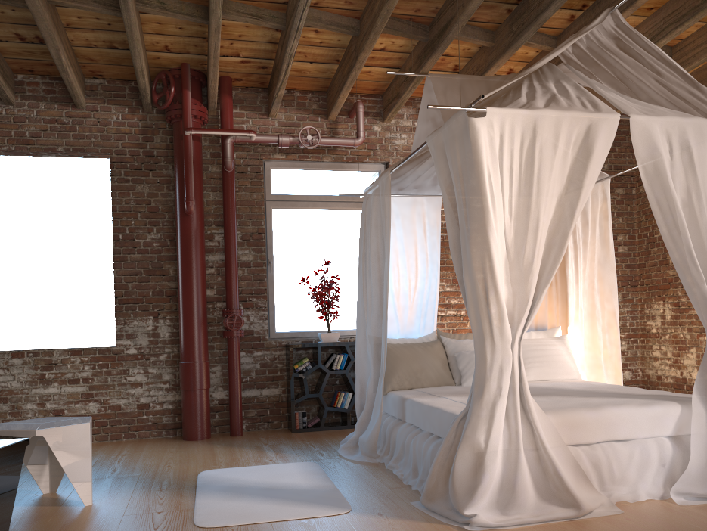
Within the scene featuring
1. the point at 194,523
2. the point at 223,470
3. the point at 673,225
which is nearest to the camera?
the point at 194,523

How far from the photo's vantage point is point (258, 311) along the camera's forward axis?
6.59 m

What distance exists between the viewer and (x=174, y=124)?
20.8ft

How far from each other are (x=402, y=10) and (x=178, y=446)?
13.3 feet

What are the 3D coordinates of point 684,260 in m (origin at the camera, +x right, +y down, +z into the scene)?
(1.85, -0.03, 3.69)

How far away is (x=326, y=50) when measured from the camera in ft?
19.8

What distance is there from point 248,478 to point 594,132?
3.01 meters

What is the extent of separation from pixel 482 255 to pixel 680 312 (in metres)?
4.49

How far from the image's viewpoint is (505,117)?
11.4ft

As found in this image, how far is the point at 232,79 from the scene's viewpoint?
6564 millimetres

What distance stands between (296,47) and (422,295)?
220 centimetres

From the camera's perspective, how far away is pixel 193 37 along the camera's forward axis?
574cm

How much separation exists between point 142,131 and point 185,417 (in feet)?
8.94

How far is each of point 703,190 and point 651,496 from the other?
1.71m

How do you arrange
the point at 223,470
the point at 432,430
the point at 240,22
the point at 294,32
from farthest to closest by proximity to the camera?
1. the point at 240,22
2. the point at 294,32
3. the point at 223,470
4. the point at 432,430

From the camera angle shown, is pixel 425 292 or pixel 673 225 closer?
pixel 673 225

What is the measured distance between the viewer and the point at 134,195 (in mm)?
6440

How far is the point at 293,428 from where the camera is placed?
6260mm

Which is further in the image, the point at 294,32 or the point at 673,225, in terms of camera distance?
the point at 294,32

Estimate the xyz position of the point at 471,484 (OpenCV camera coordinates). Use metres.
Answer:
(0.59, 1.09, 3.22)

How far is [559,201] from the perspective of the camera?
3559mm

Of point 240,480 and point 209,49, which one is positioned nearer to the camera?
point 240,480

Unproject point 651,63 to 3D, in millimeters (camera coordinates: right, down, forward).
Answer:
(1710, -1160, 3900)
